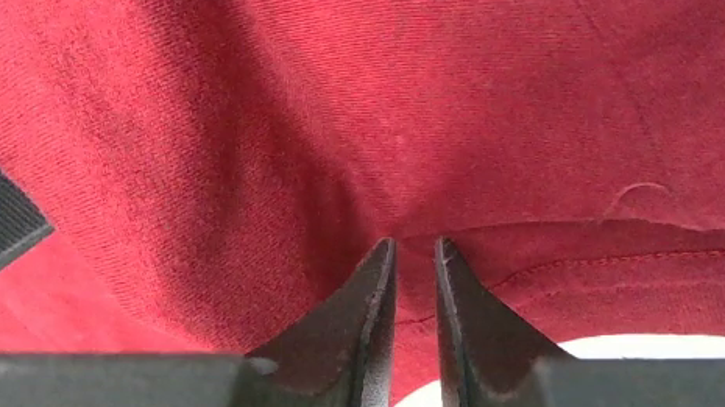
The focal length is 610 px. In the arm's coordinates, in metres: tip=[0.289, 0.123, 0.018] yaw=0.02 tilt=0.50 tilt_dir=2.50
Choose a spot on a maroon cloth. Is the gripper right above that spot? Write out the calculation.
Maroon cloth: at (591, 38)
Going straight down, the gripper lands at: (418, 246)
Offset right in the image ~ 0.034 m
Offset up in the image ~ 0.058 m
Image right, in the arm's axes = (cos(yaw), sin(yaw)) = (cos(0.02), sin(0.02)) = (1.000, 0.020)
Image up, in the arm's axes = (-sin(yaw), cos(yaw)) = (-0.020, 1.000)
Move = offset right * image right + offset up * image up = 0.034 * (1.000, 0.020) + 0.058 * (-0.020, 1.000) = (0.033, 0.059) m
Goal = tip + move = (0.289, 0.123) + (0.033, 0.059) = (0.322, 0.182) m
Distance to move = sqrt(0.033**2 + 0.059**2) = 0.068 m
Lined up (within 0.02 m)? 0.068 >= 0.02, so no
